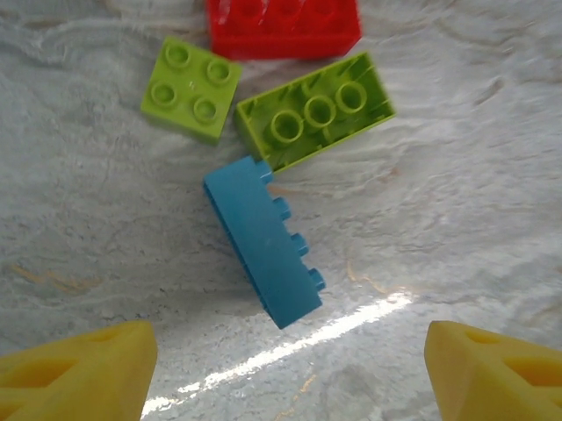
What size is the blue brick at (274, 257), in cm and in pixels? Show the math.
True size ≈ 6.3 cm
Endpoints: (230, 164), (303, 316)
Apparent size = √((303 - 230)² + (316 - 164)²) = 169 px
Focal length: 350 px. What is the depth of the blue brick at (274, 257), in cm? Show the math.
Depth = focal length × true size / apparent size = 350 × 6.3 / 169 = 13.0 cm
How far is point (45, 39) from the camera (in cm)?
13.9
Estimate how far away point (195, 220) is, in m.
0.151
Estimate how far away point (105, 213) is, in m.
0.143
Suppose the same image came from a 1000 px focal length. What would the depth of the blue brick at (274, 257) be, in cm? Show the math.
Depth = focal length × true size / apparent size = 1000 × 6.3 / 169 = 37.3 cm
